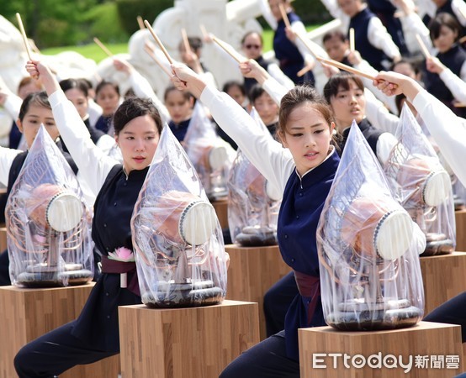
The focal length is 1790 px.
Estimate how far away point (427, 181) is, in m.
7.768
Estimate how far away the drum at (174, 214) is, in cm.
596.1
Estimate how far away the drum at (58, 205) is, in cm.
737.9
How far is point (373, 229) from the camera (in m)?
4.906
